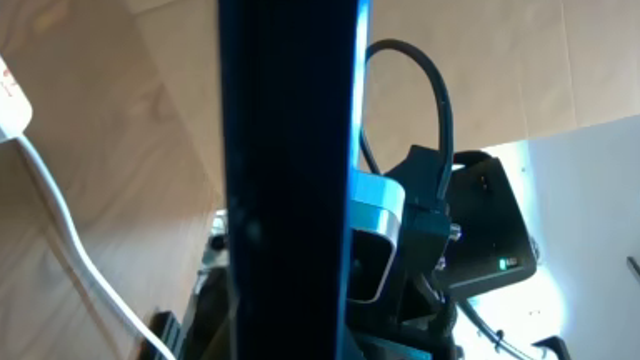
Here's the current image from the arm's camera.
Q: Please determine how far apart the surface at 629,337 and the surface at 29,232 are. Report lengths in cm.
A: Going straight from the surface at 629,337 to the surface at 29,232 covers 494.7 centimetres.
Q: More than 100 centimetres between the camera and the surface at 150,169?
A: no
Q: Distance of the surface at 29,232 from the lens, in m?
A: In this image, the depth of the surface at 29,232 is roughly 0.536 metres.
